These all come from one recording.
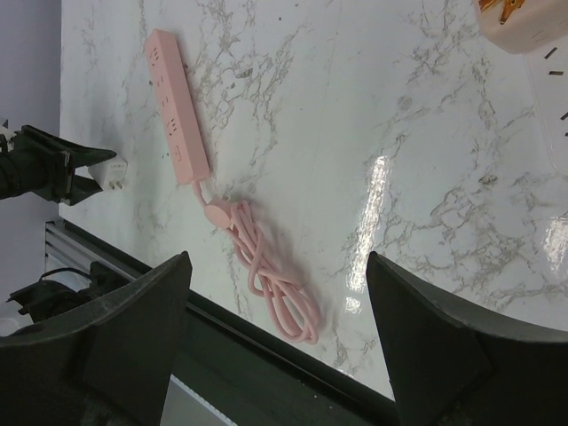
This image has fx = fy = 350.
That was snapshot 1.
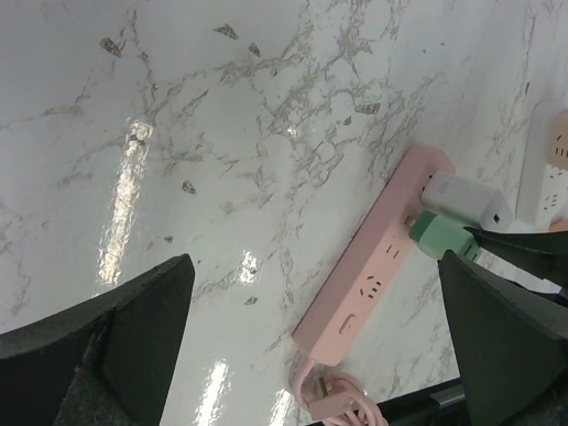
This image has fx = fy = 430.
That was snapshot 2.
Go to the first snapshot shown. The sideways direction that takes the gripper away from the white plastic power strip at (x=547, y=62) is left.
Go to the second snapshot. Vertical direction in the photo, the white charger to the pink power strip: down.
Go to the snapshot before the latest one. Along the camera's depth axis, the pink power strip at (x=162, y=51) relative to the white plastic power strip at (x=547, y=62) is farther.
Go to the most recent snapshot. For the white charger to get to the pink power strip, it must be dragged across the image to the left.
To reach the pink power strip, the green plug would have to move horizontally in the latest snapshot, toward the left.
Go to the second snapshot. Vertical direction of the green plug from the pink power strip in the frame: up
